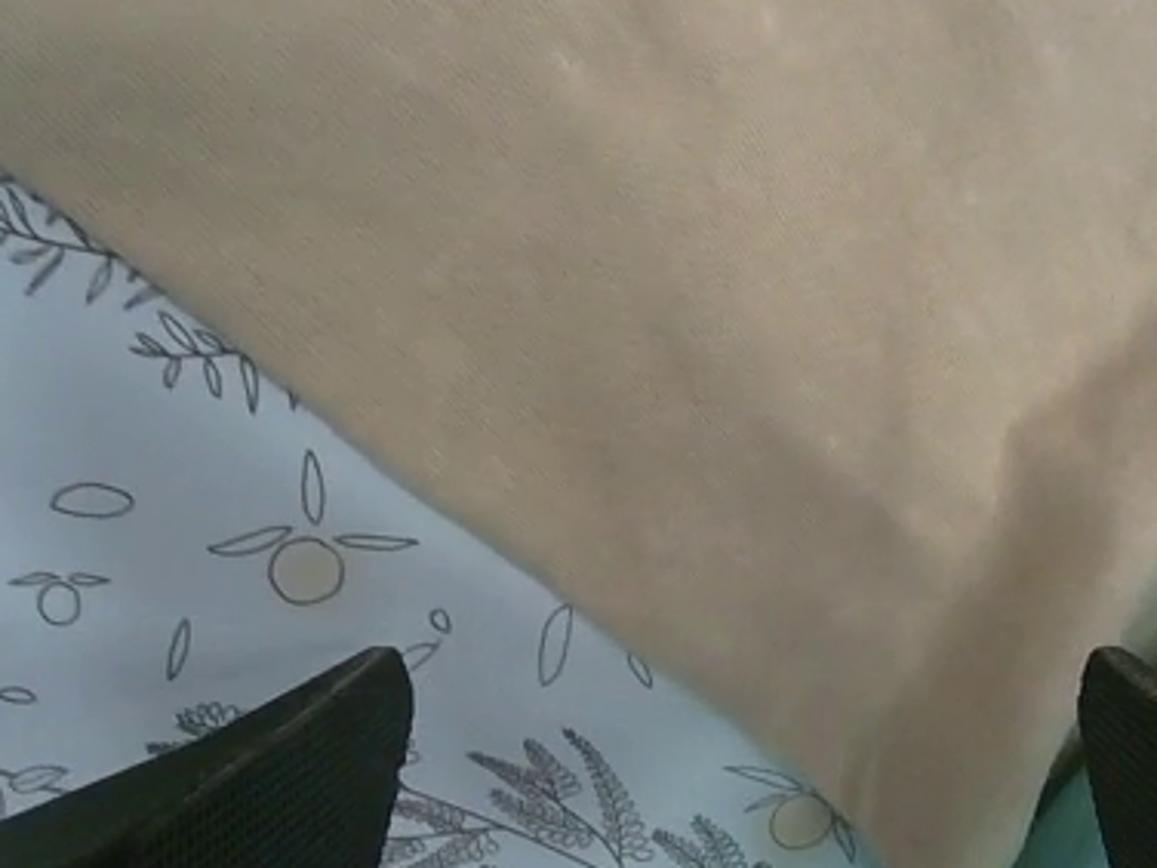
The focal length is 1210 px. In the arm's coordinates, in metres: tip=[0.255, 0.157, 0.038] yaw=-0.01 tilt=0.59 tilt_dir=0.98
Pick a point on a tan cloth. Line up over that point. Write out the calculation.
Tan cloth: at (890, 213)
Going straight down, the gripper lands at: (682, 589)
Error right in the picture: about 0.029 m
Error up in the picture: about 0.050 m
Picture right, in the arm's axes = (cos(yaw), sin(yaw)) = (cos(-0.01), sin(-0.01)) = (1.000, -0.010)
Picture up, in the arm's axes = (-sin(yaw), cos(yaw)) = (0.010, 1.000)
Move = error right * picture right + error up * picture up = 0.029 * (1.000, -0.010) + 0.050 * (0.010, 1.000) = (0.030, 0.050) m
Target = tip + move = (0.255, 0.157) + (0.030, 0.050) = (0.285, 0.207) m
Distance to move = sqrt(0.030^2 + 0.050^2) = 0.058 m
Lined up already (within 0.02 m)? 0.058 >= 0.02, so no
